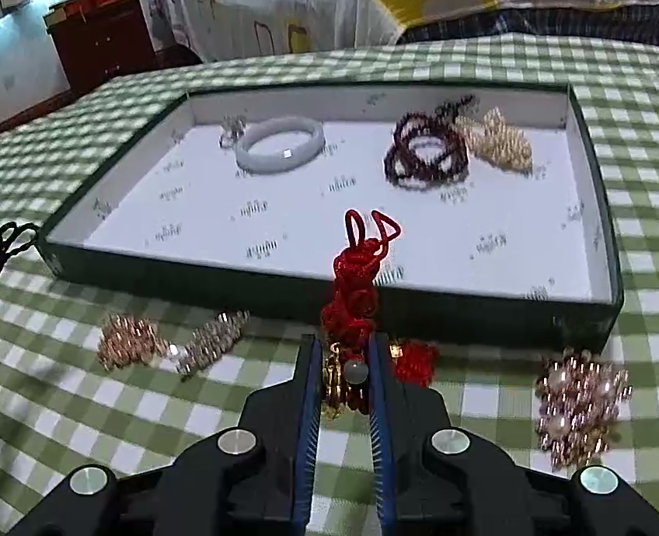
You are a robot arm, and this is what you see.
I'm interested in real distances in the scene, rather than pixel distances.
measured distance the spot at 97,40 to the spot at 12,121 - 74.8 centimetres
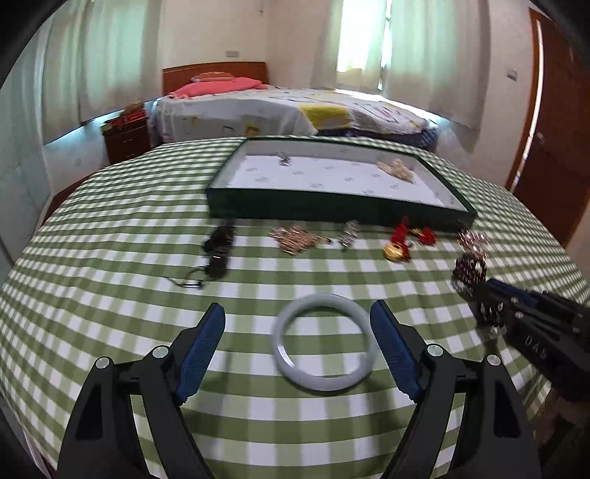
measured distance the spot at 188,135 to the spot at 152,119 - 105.9 centimetres
